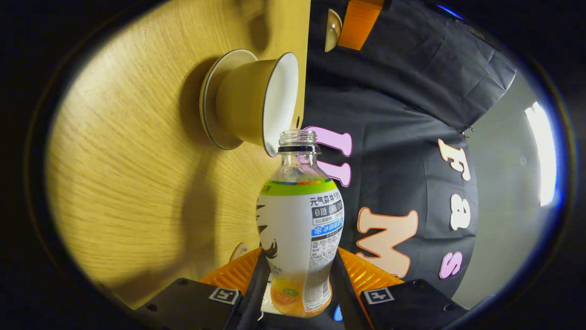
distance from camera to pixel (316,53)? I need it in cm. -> 76.9 centimeters.
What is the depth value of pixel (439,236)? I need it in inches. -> 21.5 inches.
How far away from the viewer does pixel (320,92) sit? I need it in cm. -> 84.6 centimeters.
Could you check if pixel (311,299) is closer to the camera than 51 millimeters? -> No.
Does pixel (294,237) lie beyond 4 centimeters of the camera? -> Yes.
